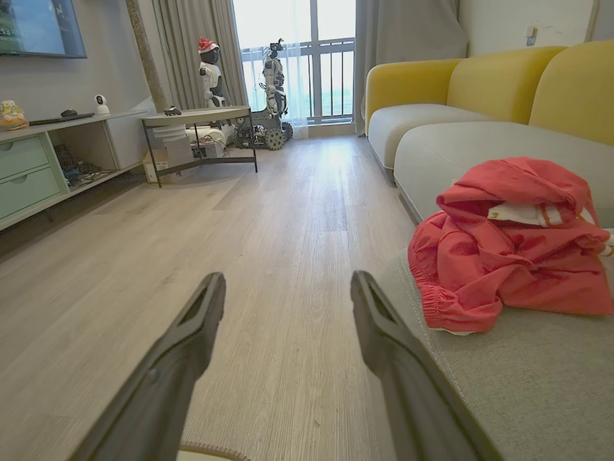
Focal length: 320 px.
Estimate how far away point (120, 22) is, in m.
2.770
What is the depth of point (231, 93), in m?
3.472
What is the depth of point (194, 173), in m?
2.577
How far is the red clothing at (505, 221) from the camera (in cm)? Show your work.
Actual size ≈ 15.4 cm
Endpoints: (497, 160), (517, 306)
Size in pixels = √((517 - 497)² + (306 - 160)²) = 147 px
Distance from the camera = focal length · actual size / size in pixels = 320 · 15.4 / 147 = 33.5 cm
